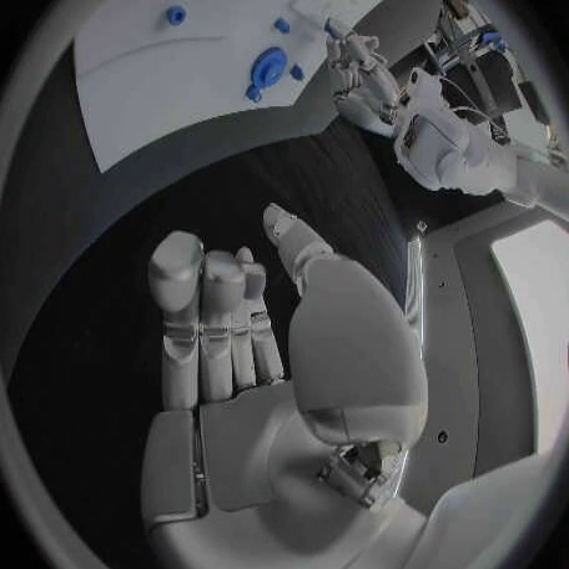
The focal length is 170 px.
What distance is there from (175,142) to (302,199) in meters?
0.881

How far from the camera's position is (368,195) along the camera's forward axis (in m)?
1.623

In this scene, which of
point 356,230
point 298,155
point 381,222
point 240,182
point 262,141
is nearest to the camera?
point 262,141

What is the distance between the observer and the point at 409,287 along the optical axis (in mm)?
1770

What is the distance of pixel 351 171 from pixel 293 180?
0.890 metres

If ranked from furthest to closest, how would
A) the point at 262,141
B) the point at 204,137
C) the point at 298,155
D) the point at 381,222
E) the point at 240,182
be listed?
the point at 381,222
the point at 298,155
the point at 240,182
the point at 262,141
the point at 204,137

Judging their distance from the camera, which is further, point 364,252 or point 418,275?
point 418,275

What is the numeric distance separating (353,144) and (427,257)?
1.600m

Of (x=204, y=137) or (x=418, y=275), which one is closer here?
(x=204, y=137)

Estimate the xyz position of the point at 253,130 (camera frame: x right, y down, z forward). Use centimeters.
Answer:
(-6.9, -28.0, 31.8)

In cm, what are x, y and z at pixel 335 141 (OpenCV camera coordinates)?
(50.2, -113.9, 140.4)

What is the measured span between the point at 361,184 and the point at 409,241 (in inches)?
61.02

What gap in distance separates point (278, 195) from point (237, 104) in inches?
27.18

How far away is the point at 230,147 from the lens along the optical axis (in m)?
0.313

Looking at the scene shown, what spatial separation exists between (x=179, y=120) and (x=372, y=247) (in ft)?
5.297

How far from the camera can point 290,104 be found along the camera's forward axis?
303mm

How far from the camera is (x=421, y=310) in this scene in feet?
4.857

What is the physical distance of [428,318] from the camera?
53.67 inches

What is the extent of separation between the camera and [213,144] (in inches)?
10.35

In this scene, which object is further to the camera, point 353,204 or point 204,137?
point 353,204

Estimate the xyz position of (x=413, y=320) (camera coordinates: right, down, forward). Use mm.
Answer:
(1380, 303, 1472)

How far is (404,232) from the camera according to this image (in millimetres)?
2371

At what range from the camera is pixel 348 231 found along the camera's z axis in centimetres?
123.7
